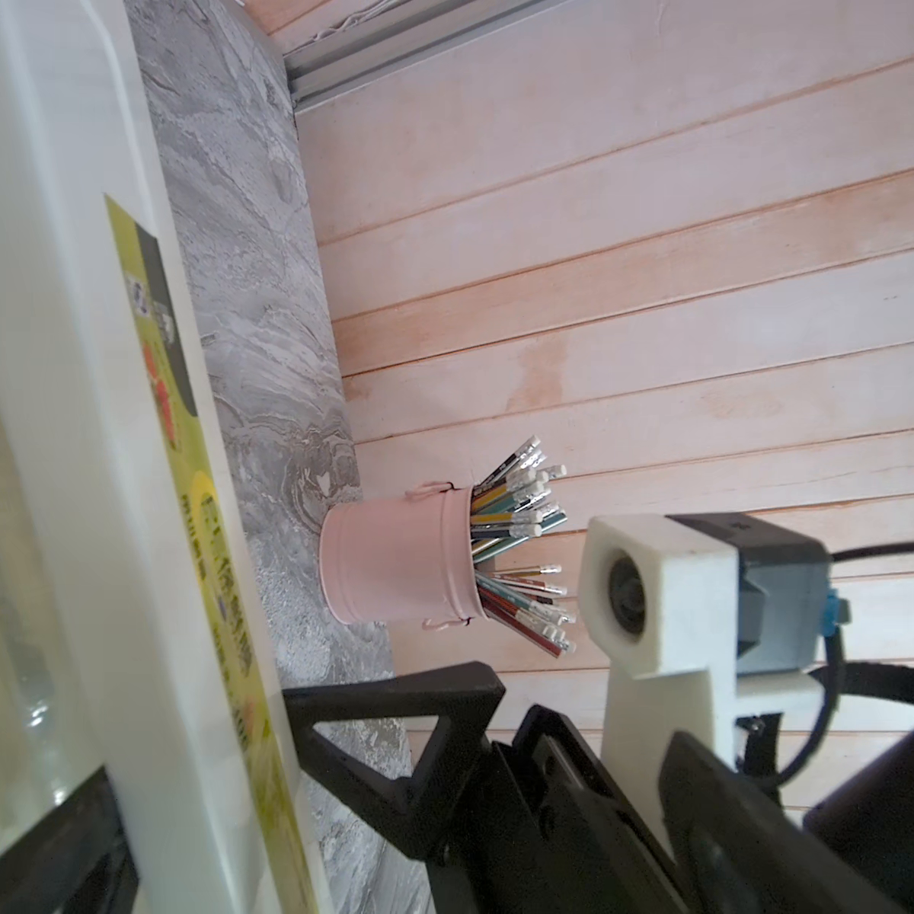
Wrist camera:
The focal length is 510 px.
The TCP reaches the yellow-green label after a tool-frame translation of 44 mm to the left, 73 mm up and 28 mm forward.
